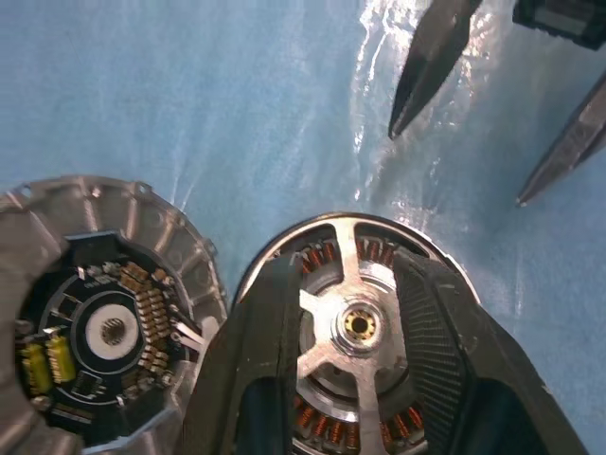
Q: Point (153, 52) — depth (inches)? Round it.
A: Around 9 in.
Q: If you measured straight from point (258, 238) to point (67, 95) with a ruler, what would you get (inches)? Round it.
A: Around 7 in.
Q: Does the camera see point (249, 347) at a greater distance than point (67, 95)? Yes or no?
A: No.
